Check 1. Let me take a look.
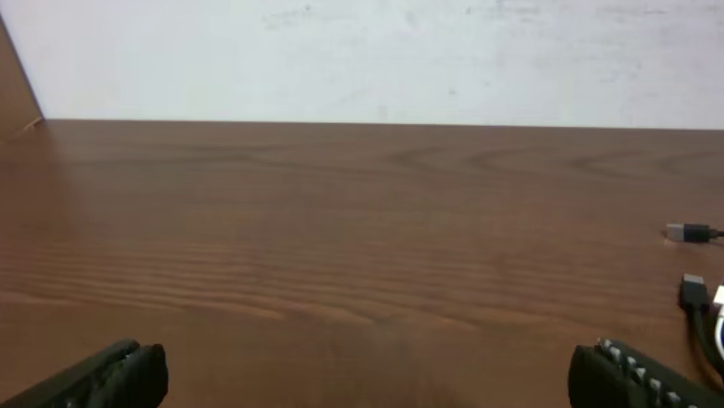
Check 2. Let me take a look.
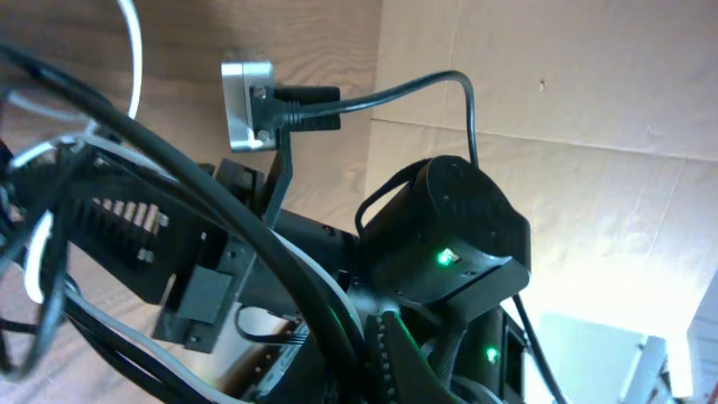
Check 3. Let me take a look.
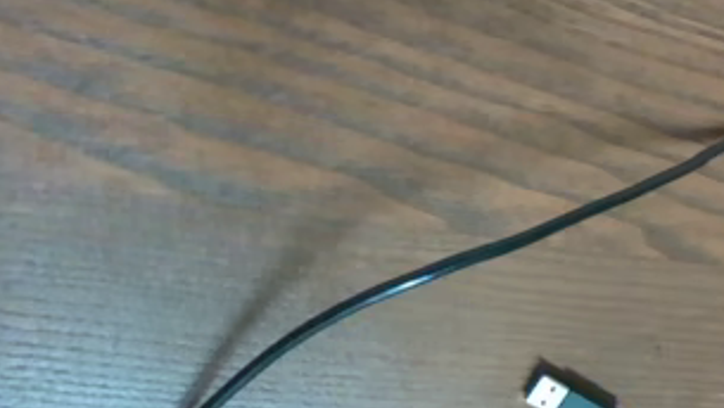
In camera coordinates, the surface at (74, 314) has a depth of 24.8 cm.
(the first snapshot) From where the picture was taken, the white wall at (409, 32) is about 55.3 cm away.
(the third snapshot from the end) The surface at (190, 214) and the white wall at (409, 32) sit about 32.7 cm from each other.
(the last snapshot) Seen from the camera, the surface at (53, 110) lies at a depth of 24.5 cm.
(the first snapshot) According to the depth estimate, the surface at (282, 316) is 33.0 cm from the camera.
